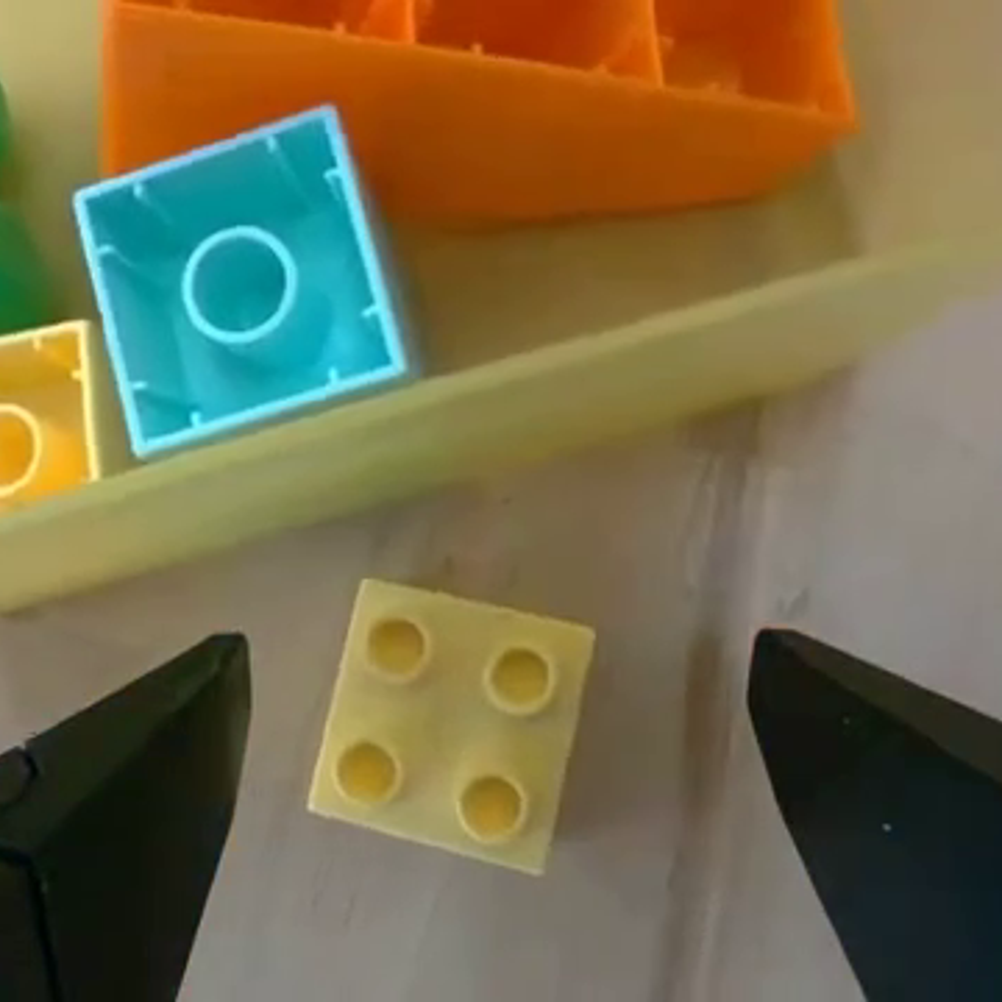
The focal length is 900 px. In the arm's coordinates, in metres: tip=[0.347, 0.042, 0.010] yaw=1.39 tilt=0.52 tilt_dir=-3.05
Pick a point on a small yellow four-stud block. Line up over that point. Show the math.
Small yellow four-stud block: pixel (452, 713)
Spot straight below the gripper: (508, 665)
Offset right in the picture: about -0.008 m
Offset up in the picture: about -0.007 m
Picture right, in the arm's axes = (cos(yaw), sin(yaw)) = (cos(1.39), sin(1.39)) = (0.180, 0.984)
Picture up, in the arm's axes = (-sin(yaw), cos(yaw)) = (-0.984, 0.180)
Move = offset right * picture right + offset up * picture up = -0.008 * (0.180, 0.984) + (-0.007) * (-0.984, 0.180) = (0.005, -0.009) m
New position = tip + move = (0.347, 0.042) + (0.005, -0.009) = (0.352, 0.033) m
Length of the move = sqrt(0.005^2 + (-0.009)^2) = 0.010 m
Lined up already (within 0.02 m)? 0.010 < 0.02, so yes
